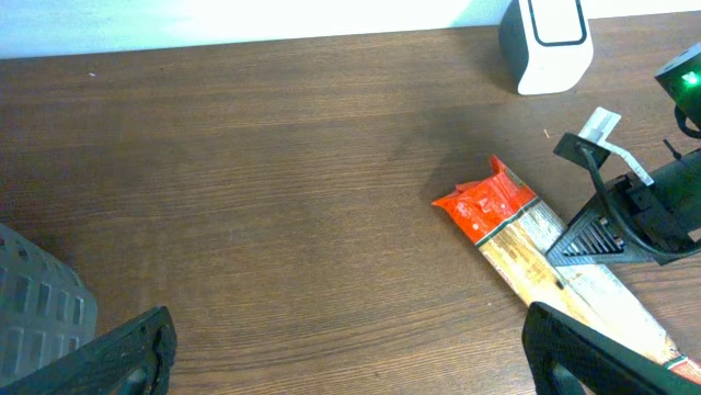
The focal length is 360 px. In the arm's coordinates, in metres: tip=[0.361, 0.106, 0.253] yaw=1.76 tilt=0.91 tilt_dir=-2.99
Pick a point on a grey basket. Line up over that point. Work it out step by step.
Grey basket: at (47, 302)
Spot straight below the gripper: (336, 359)
Error right in the picture ≈ -0.214 m
Error up in the picture ≈ 0.032 m
Picture right, in the arm's axes = (cos(yaw), sin(yaw)) = (cos(1.76), sin(1.76)) = (-0.188, 0.982)
Picture up, in the arm's axes = (-sin(yaw), cos(yaw)) = (-0.982, -0.188)
Move = error right · picture right + error up · picture up = -0.214 · (-0.188, 0.982) + 0.032 · (-0.982, -0.188) = (0.009, -0.216) m
Goal = tip + move = (0.361, 0.106) + (0.009, -0.216) = (0.370, -0.110) m
Distance to move = √(0.009² + (-0.216)²) = 0.216 m
Already lined up (within 0.02 m)? 0.216 ≥ 0.02, so no
